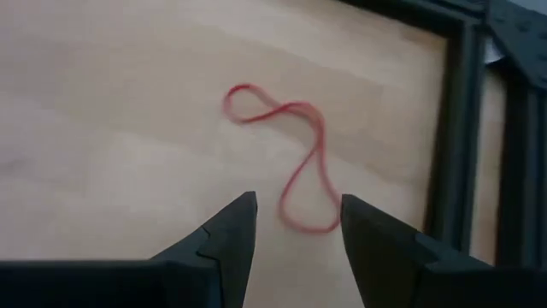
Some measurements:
Input: Quick check: how far is the surface at (291, 135) from the surface at (312, 216)?
A: 3.7 centimeters B: 14.7 centimeters C: 9.3 centimeters D: 5.8 centimeters
Output: D
Input: Which is further into the scene, the surface at (382, 103) or the surface at (376, 263)?
A: the surface at (376, 263) B: the surface at (382, 103)
Output: B
Input: Work out which of the surface at (322, 205) and the surface at (498, 109) is closer to the camera.
A: the surface at (498, 109) B: the surface at (322, 205)
Output: B
Input: Guess how far the surface at (243, 56) is from the lens.
A: 5.9 centimeters B: 21.2 centimeters C: 11.2 centimeters
Output: B
